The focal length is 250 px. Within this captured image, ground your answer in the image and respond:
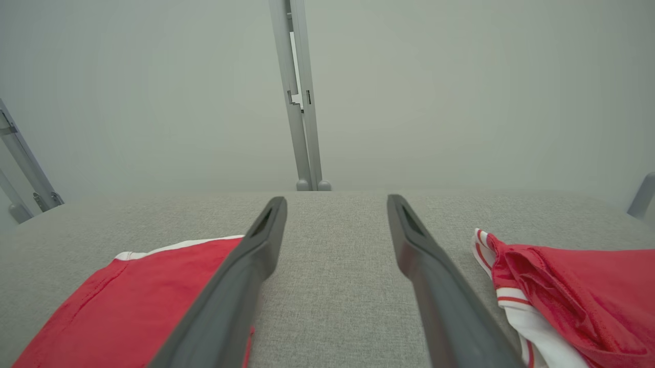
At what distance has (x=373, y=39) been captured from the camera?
587 millimetres

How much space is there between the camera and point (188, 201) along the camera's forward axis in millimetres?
451

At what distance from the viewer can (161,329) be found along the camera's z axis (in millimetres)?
191

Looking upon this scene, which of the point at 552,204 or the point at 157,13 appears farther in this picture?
the point at 157,13

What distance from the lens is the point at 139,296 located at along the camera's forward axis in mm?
218

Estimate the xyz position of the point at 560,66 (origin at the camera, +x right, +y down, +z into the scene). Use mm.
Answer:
(541, -269, 561)

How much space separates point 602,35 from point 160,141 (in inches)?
46.53

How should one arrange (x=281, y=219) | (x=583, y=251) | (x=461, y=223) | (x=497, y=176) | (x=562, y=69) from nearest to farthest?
1. (x=281, y=219)
2. (x=583, y=251)
3. (x=461, y=223)
4. (x=562, y=69)
5. (x=497, y=176)

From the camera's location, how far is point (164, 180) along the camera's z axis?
84.8cm

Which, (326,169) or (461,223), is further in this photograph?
(326,169)

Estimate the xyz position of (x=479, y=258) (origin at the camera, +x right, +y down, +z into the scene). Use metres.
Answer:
(0.160, 0.080, 0.262)

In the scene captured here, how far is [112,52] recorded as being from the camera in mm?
677

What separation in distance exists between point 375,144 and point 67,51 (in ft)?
3.039

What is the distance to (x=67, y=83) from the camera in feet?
2.403

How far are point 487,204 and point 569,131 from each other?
484 millimetres

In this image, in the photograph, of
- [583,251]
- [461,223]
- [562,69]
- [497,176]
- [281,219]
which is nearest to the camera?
[281,219]

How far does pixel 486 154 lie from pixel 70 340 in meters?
0.822

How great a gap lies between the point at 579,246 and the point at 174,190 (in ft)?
3.283

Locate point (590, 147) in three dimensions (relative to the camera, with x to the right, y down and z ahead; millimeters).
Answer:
(688, -91, 628)

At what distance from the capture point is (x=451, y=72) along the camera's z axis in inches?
23.48

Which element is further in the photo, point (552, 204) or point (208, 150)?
point (208, 150)

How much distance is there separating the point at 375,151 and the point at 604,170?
622 millimetres

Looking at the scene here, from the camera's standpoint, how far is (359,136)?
69.2 cm
